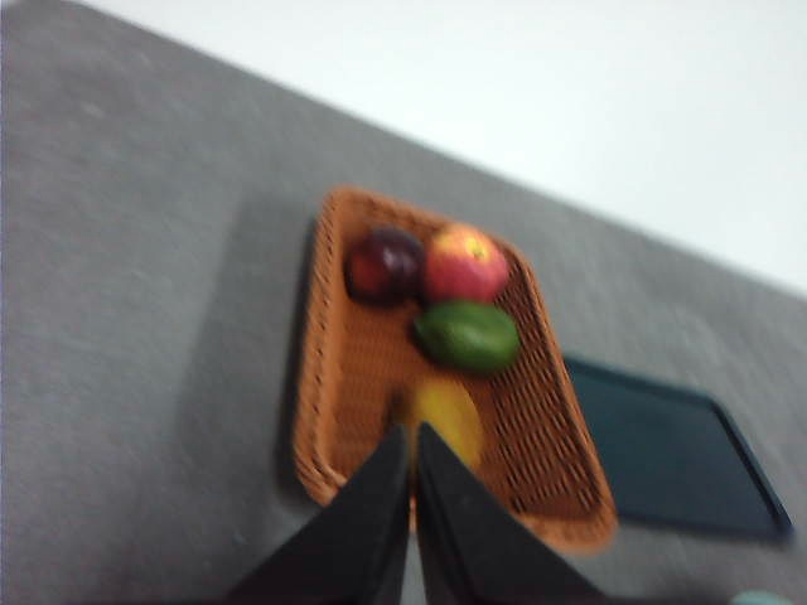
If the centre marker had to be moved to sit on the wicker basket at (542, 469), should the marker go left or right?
right
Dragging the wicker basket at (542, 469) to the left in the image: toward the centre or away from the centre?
toward the centre
